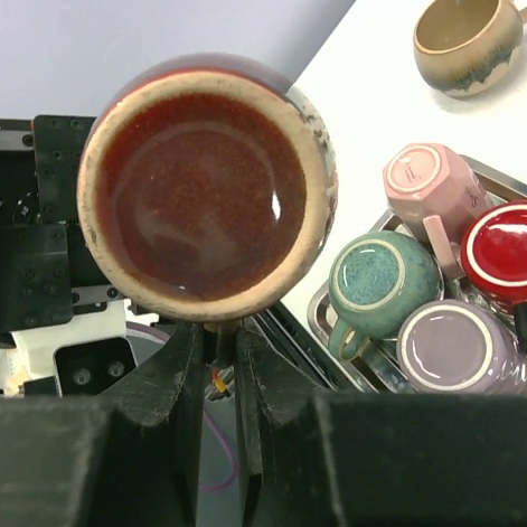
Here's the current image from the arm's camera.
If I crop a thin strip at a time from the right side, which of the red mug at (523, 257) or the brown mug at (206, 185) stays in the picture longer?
the brown mug
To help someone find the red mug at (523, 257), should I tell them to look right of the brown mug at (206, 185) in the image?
yes
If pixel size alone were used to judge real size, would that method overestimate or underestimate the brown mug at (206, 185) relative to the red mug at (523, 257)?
overestimate
